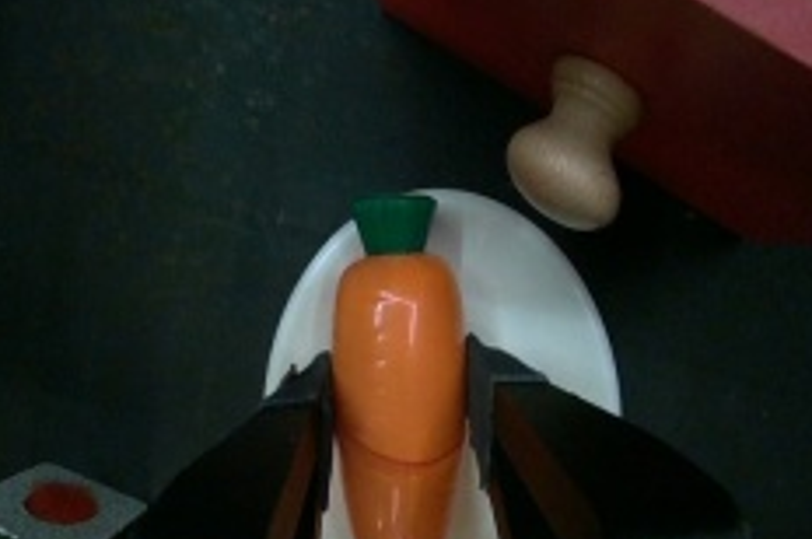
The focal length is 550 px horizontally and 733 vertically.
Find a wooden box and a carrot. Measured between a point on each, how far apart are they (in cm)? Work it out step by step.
Wooden box: pixel (621, 8), depth ≈ 7.5 cm
Carrot: pixel (400, 407), depth ≈ 12.4 cm
Gap in the image plane ≈ 5.5 cm
Depth gap = 12.4 - 7.5 = 4.9 cm
Distance = √(gap in the image plane² + depth gap²) = √(5.5² + 4.9²) = 7.4 cm
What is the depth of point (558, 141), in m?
0.099
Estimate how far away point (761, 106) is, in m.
0.077
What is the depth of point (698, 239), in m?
0.145
